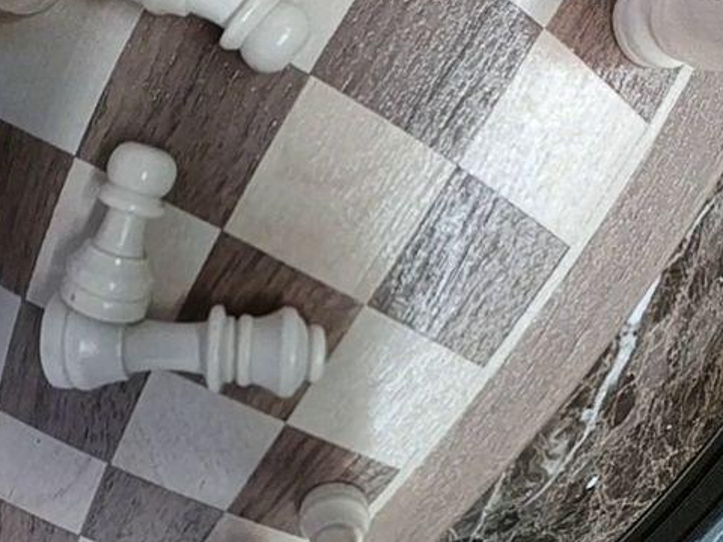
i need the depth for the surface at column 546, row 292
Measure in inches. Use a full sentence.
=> The surface at column 546, row 292 appears at a camera distance of 4.0 inches.
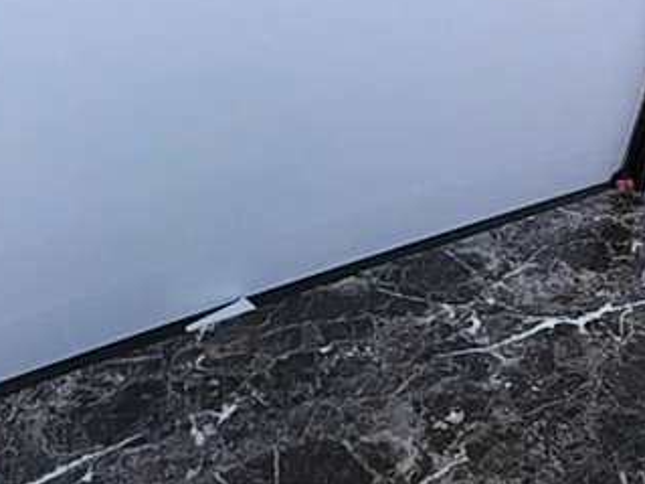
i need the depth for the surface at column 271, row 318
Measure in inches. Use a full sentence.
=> The surface at column 271, row 318 appears at a camera distance of 21.4 inches.
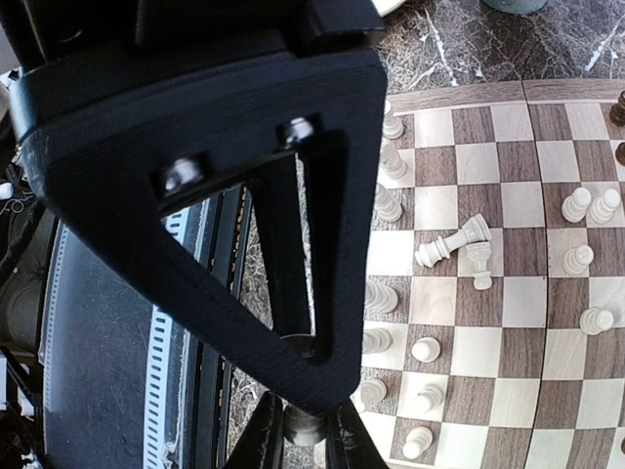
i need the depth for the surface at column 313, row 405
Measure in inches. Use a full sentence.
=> The surface at column 313, row 405 appears at a camera distance of 2.8 inches.
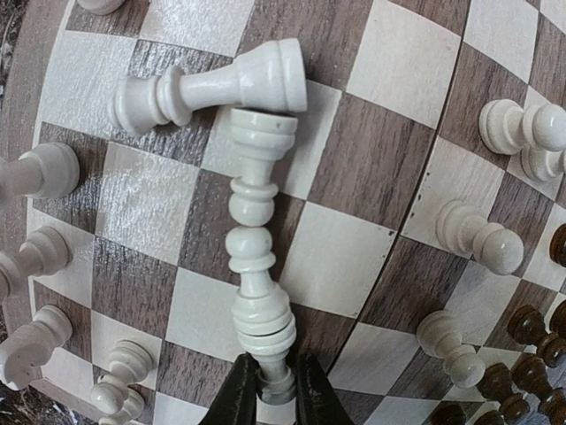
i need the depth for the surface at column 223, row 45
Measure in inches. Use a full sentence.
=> The surface at column 223, row 45 appears at a camera distance of 2.8 inches.
